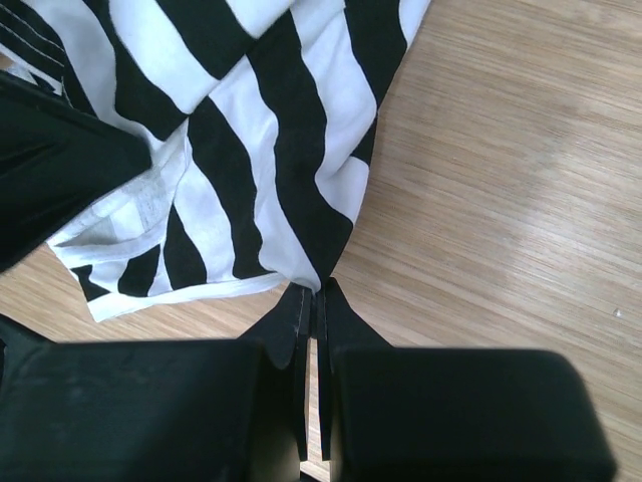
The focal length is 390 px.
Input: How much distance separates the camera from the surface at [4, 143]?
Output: Around 114 mm.
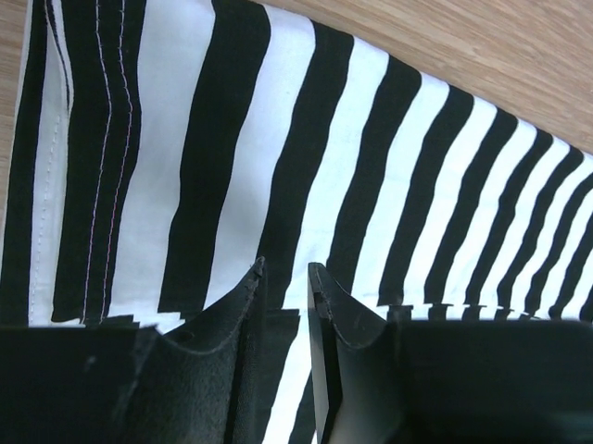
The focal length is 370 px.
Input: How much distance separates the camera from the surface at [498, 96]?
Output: Around 194 mm.
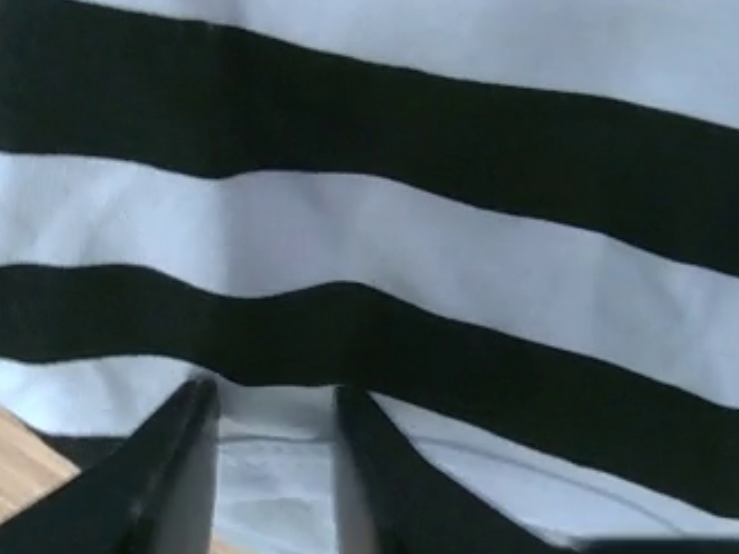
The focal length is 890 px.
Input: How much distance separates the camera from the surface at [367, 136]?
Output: Around 146 mm.
